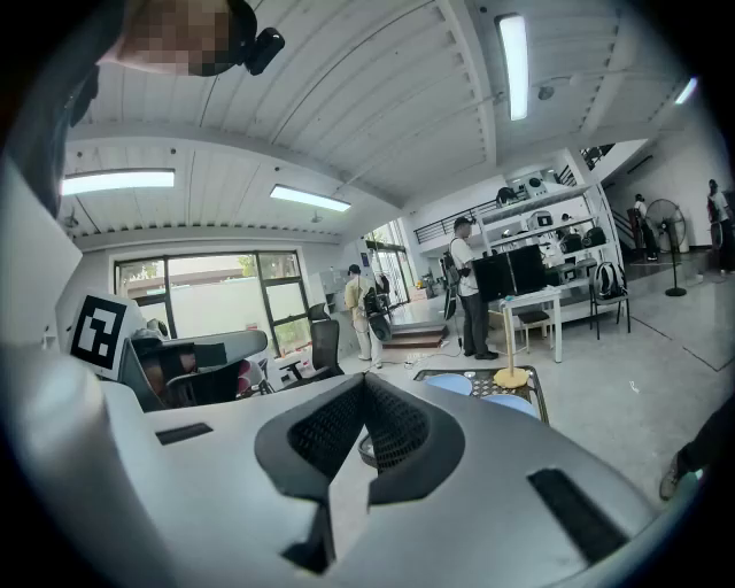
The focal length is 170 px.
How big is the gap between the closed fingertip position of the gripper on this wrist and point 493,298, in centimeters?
194.5

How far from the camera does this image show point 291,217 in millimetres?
2877

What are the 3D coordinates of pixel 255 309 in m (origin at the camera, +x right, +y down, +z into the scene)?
(-2.112, 0.365, 2.901)

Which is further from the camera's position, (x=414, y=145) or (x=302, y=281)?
(x=302, y=281)

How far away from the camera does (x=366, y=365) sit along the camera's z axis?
271.7 centimetres

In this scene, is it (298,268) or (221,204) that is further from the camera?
(298,268)

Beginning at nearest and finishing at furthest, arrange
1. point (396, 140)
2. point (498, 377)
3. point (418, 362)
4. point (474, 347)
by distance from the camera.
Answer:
point (498, 377)
point (396, 140)
point (474, 347)
point (418, 362)

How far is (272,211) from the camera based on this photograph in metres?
2.51

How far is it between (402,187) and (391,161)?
2.643ft

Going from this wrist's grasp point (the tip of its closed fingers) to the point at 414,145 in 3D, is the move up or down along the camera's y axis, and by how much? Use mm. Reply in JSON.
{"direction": "up", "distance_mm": 1939}

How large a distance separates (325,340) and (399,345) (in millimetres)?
1874

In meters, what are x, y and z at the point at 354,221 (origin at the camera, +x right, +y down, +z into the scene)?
(-0.324, -1.593, 3.827)

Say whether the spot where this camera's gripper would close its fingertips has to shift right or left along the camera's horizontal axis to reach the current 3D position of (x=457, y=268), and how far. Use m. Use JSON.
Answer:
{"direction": "right", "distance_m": 1.043}

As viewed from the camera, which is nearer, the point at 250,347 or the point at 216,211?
the point at 250,347

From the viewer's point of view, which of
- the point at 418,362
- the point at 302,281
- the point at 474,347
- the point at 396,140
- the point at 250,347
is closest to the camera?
the point at 250,347

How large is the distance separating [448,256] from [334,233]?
3.06m

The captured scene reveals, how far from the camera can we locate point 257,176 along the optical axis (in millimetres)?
1664

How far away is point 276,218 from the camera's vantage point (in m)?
2.75

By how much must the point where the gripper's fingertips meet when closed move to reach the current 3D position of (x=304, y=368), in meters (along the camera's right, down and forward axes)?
(-1.104, 1.317, 2.679)

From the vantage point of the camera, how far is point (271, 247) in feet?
10.40

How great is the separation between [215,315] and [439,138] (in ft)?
14.11

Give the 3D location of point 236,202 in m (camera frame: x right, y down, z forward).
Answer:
(-1.868, -1.235, 1.939)

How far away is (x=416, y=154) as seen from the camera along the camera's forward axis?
2016mm

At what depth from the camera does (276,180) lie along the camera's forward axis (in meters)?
1.87

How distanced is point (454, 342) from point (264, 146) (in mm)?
3613

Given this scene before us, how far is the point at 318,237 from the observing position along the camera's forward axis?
381.4 cm

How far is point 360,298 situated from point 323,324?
118.6 centimetres
